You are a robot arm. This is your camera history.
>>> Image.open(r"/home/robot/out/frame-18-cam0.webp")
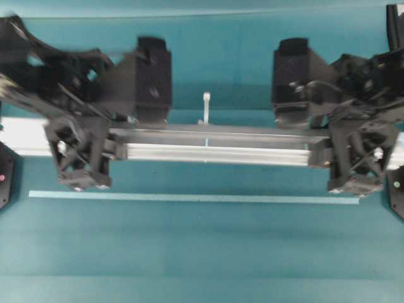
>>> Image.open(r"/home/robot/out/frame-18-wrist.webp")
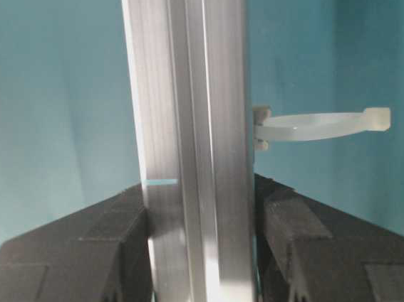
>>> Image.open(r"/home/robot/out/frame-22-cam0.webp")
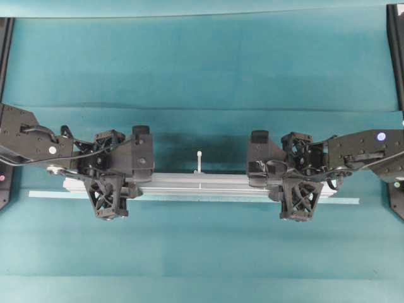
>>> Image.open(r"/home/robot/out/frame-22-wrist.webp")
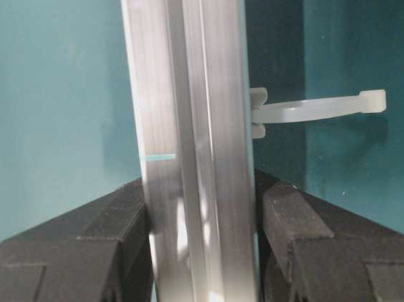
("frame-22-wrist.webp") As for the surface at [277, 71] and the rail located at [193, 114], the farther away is the surface at [277, 71].
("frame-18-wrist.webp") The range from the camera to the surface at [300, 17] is 39.7 centimeters.
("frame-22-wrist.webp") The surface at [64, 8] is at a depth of 15.0 centimeters.
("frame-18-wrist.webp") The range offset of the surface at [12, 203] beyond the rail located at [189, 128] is 35.5 centimeters.
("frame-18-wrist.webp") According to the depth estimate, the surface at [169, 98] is 11.0 centimeters from the camera.
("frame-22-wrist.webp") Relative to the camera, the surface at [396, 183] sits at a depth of 15.4 centimeters.
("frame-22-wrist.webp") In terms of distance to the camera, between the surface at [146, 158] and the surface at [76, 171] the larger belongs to the surface at [76, 171].
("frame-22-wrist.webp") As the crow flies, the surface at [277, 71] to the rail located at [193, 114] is 4.9 centimeters.
